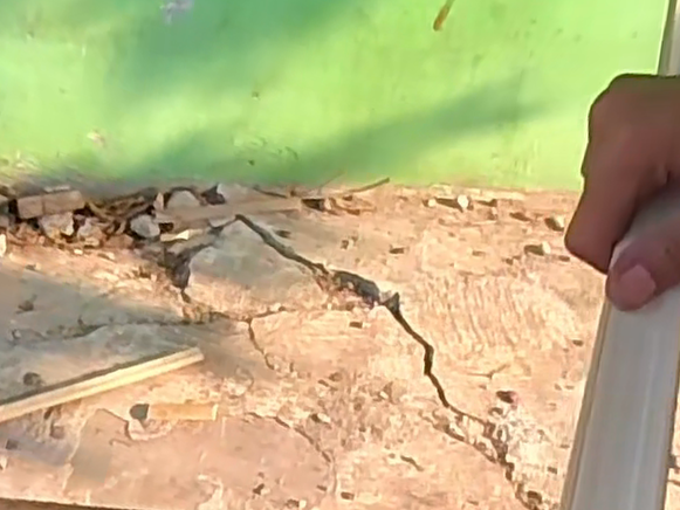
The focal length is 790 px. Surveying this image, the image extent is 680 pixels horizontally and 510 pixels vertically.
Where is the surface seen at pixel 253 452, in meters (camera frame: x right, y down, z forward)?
(-0.093, 0.210, 0.826)

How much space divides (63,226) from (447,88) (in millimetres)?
589

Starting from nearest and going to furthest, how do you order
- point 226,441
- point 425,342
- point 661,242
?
point 661,242 < point 226,441 < point 425,342

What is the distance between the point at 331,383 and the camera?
3.035ft

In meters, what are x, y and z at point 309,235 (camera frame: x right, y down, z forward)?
(-0.046, -0.027, 1.145)

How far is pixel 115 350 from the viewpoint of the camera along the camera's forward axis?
93.2 centimetres

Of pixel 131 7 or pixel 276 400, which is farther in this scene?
pixel 131 7

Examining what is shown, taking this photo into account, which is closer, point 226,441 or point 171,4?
point 226,441

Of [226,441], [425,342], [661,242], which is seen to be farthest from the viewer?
[425,342]

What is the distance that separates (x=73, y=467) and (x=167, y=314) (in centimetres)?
26.2

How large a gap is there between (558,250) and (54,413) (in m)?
0.74

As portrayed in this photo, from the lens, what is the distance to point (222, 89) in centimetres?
114.0

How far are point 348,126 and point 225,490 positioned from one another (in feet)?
1.94

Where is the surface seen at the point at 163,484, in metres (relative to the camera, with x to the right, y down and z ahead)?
(-0.179, 0.233, 0.779)

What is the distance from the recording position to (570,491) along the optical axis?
0.895 ft

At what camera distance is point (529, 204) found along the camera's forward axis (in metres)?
1.27

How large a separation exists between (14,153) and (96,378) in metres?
0.45

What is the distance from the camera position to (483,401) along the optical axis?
93.1 cm

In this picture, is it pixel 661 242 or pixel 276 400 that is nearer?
pixel 661 242

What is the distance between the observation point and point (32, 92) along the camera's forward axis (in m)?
1.10

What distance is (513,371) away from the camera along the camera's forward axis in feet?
3.20

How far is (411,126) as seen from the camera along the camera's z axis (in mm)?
1187

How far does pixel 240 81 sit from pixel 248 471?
1.908ft
